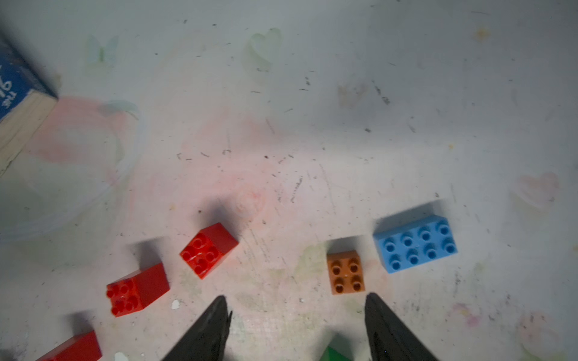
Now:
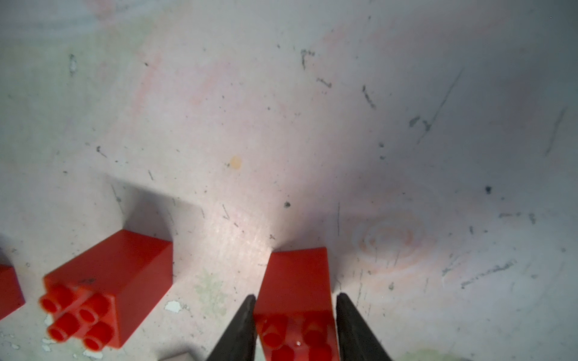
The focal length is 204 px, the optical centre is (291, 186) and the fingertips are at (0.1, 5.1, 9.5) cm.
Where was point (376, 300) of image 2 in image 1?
[263, 234]
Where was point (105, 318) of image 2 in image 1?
[133, 290]
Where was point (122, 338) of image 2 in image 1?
[143, 305]
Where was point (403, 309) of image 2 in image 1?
[278, 230]
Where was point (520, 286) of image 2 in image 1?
[314, 185]
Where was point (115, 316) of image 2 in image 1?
[136, 290]
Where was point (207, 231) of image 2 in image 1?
[174, 246]
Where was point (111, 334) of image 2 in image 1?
[137, 301]
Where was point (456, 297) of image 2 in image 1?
[294, 208]
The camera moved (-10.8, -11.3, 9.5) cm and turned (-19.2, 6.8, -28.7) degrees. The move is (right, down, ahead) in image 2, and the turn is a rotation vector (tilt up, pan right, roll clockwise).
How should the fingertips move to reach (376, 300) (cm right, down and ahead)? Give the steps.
In image 1: (263, 234)
Lens distortion: small
With the camera's turn undone = (263, 234) rotated by (19.2, -6.8, 28.7) degrees = (236, 142)
Shift in y = 142 − 300 = -158 px
Pixels from centre = 142 − 186 = -44 px
Depth = (focal length × move down − pixels from centre × move ahead) ÷ shift = (204 × (-11.3) − (-44) × 9.5) ÷ (-158) = (-2305.2 − (-418)) ÷ (-158) = -1887.2 ÷ (-158) = 11.9 cm
Right of the camera ≈ 5.0 cm
Down from the camera ≈ 6.2 cm
From the fingertips = (right, down, depth) − fingertips = (5.0, 6.2, 11.9) − (0.1, 5.1, 9.5) = (4.9, 1.1, 2.4) cm
Between the fingers? no
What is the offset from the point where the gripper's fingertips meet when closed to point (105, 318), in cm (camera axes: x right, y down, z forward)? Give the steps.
In image 1: (133, 290)
Lens distortion: small
With the camera's turn undone = (133, 290) rotated by (19.2, -6.8, 28.7) degrees = (83, 127)
Shift in y = 127 − 318 = -191 px
Pixels from centre = 127 − 186 = -59 px
Depth = (focal length × move down − pixels from centre × move ahead) ÷ shift = (204 × (-11.3) − (-59) × 9.5) ÷ (-191) = (-2305.2 − (-560.5)) ÷ (-191) = -1744.7 ÷ (-191) = 9.1 cm
Right of the camera ≈ -8.4 cm
Down from the camera ≈ 5.6 cm
From the fingertips = (right, down, depth) − fingertips = (-8.4, 5.6, 9.1) − (0.1, 5.1, 9.5) = (-8.5, 0.5, -0.4) cm
Between the fingers? no
